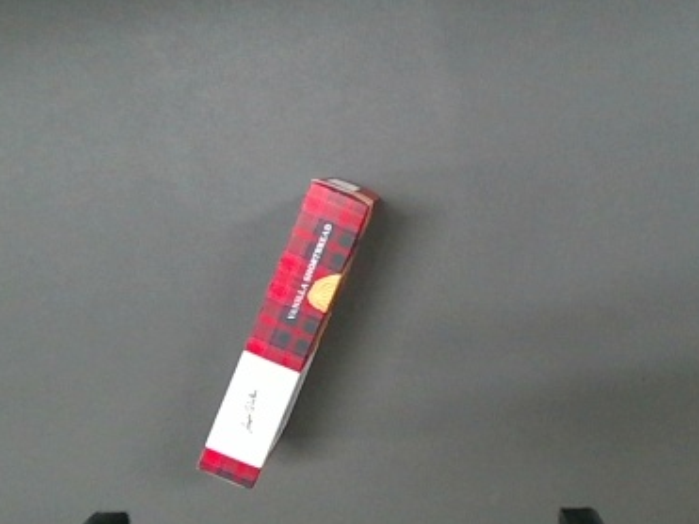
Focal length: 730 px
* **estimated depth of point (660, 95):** 52.5 cm
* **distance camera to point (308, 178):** 55.8 cm
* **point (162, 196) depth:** 56.7 cm
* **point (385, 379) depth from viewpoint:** 57.1 cm
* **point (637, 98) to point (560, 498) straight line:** 32.4 cm
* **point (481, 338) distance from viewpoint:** 56.0 cm
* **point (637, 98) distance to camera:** 52.6 cm
